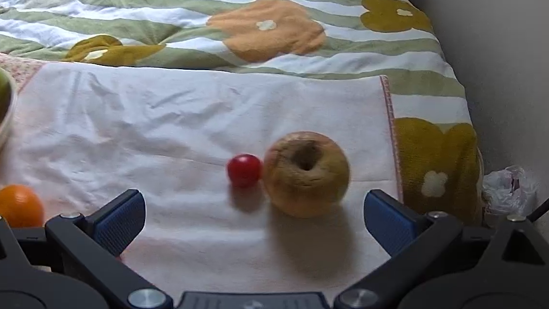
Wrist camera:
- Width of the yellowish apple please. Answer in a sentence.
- The yellowish apple has a width of 2.7 inches.
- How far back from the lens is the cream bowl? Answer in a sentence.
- The estimated depth of the cream bowl from the camera is 12.3 inches.
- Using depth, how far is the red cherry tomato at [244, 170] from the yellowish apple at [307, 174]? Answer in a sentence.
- As the crow flies, the red cherry tomato to the yellowish apple is 2.5 inches.
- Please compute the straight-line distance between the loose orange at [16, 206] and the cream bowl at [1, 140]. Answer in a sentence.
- The straight-line distance between the loose orange and the cream bowl is 4.6 inches.
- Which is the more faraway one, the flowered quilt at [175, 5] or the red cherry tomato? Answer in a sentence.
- When the flowered quilt and the red cherry tomato are compared by camera distance, the farther is the flowered quilt.
